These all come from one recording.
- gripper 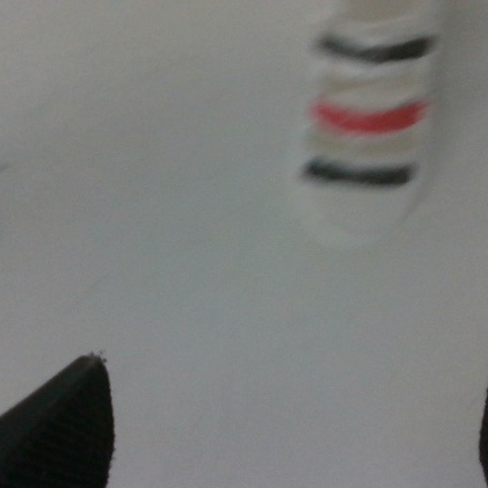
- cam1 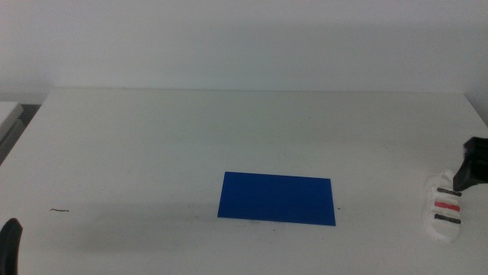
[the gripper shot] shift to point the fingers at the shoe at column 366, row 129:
3.1 centimeters right; 3.6 centimeters up.
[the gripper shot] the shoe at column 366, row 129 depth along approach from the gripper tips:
11.8 centimeters.
